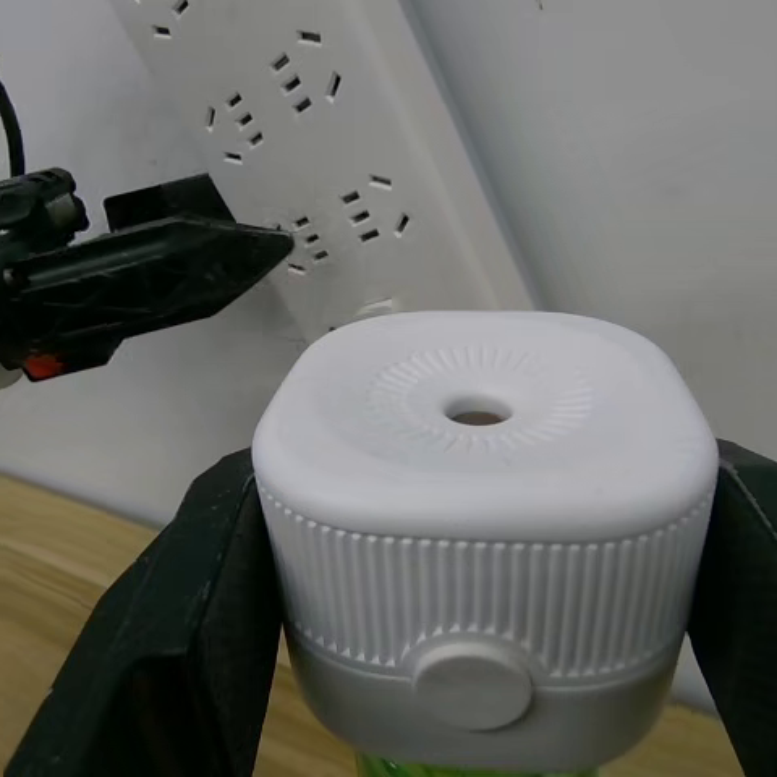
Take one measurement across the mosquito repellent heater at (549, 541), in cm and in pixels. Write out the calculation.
True size ≈ 4.9 cm
Opposite edges: (269, 536), (702, 545)
Size in the image = √((702 − 269)² + (545 − 536)²) = 433 px
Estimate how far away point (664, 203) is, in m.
0.207
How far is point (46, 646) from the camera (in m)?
0.389
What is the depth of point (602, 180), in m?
0.211
